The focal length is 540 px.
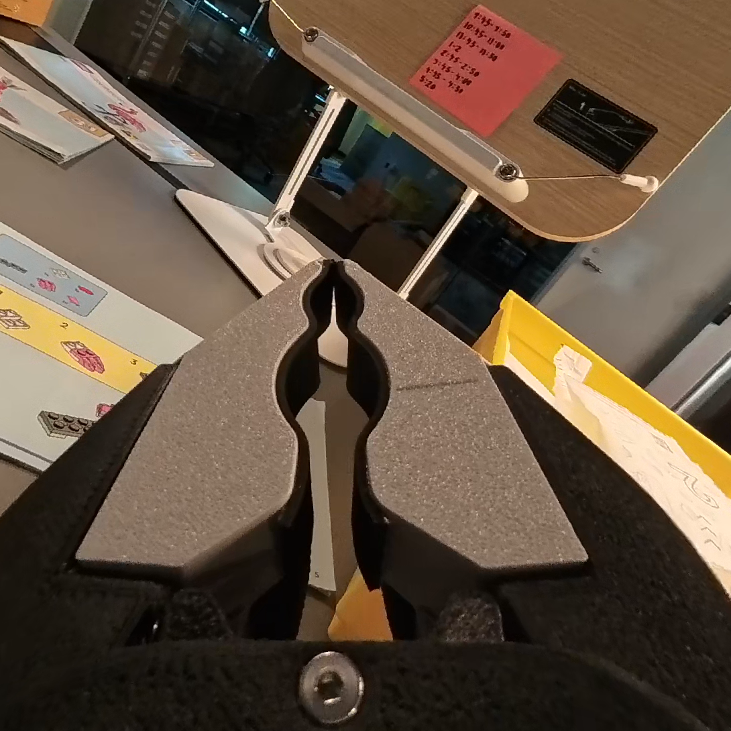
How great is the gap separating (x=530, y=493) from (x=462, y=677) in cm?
2.8

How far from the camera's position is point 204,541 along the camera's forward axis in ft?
0.225

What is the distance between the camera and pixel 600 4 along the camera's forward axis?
0.365 meters

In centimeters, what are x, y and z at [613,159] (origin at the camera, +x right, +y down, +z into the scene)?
(16.5, -14.0, 35.8)

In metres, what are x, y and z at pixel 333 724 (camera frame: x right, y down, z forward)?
(-0.003, 0.032, 0.052)

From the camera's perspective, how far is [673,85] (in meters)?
0.353

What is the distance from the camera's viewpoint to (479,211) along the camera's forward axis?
4421mm

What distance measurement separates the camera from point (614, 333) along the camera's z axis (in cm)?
390.3

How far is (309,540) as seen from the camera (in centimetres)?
21.8

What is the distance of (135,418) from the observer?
3.35 inches

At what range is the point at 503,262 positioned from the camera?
164.55 inches

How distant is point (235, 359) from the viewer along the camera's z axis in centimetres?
9.7

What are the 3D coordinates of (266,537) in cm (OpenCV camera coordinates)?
(-1.3, 2.1, 7.1)
